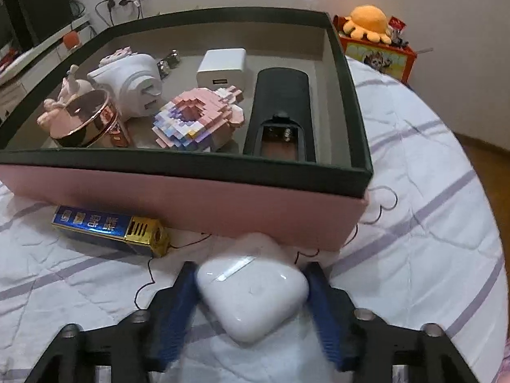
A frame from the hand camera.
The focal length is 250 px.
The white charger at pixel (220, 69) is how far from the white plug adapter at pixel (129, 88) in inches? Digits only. 3.0
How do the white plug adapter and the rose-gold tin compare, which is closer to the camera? rose-gold tin
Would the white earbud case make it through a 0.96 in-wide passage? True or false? false
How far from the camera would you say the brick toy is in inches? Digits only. 5.6
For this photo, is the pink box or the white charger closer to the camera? pink box
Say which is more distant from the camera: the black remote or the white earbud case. black remote
